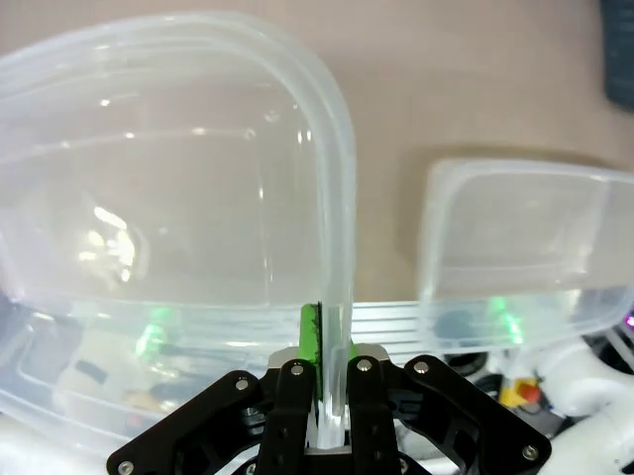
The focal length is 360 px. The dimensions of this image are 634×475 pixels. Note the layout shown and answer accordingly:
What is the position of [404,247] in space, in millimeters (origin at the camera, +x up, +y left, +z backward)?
(-3, -104, -419)

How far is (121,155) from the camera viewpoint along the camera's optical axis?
1.123 ft

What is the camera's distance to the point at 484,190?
0.39 m

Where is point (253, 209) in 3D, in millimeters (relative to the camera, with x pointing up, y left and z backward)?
(37, 65, -363)

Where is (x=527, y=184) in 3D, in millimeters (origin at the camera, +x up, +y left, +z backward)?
(74, -254, -381)

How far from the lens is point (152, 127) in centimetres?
32.9

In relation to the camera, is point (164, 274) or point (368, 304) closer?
point (164, 274)

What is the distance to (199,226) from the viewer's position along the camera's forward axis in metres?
0.38

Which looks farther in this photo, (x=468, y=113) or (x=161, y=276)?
(x=161, y=276)

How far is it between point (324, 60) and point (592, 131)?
1.135ft

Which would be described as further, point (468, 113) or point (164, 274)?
point (164, 274)

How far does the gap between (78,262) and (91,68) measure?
253mm

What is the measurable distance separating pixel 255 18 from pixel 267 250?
0.796ft

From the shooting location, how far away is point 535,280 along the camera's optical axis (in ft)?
1.46

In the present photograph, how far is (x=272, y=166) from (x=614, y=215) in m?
0.48

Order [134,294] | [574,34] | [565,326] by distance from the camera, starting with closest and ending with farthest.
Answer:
[574,34] < [134,294] < [565,326]

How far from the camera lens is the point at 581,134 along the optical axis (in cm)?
34.8

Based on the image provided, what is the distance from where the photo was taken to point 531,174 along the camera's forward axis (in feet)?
1.23

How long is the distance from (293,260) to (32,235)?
1.239ft

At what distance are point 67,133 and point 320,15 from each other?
0.997ft

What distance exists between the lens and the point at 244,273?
400mm

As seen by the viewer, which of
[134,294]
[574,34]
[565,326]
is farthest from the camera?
[565,326]

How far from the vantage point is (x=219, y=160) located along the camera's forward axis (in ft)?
1.12
